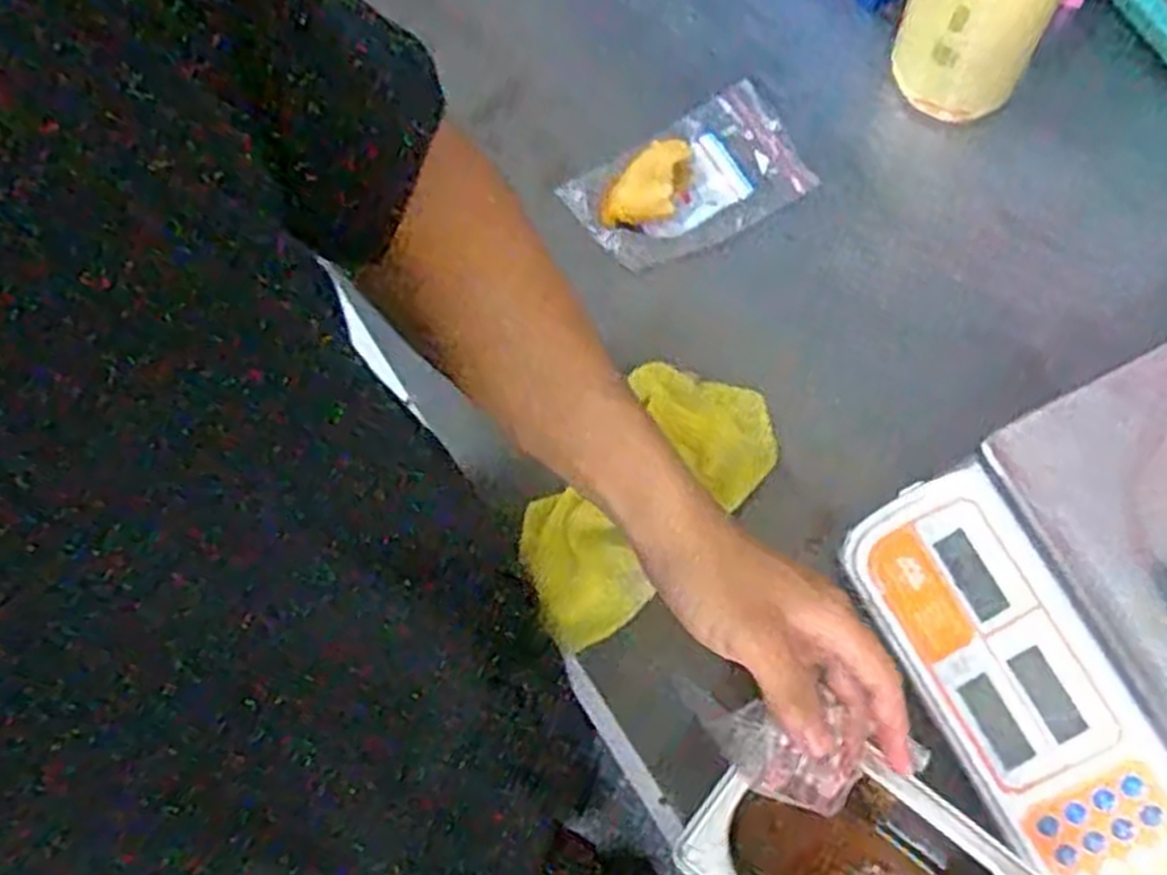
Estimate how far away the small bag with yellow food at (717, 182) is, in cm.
70.0
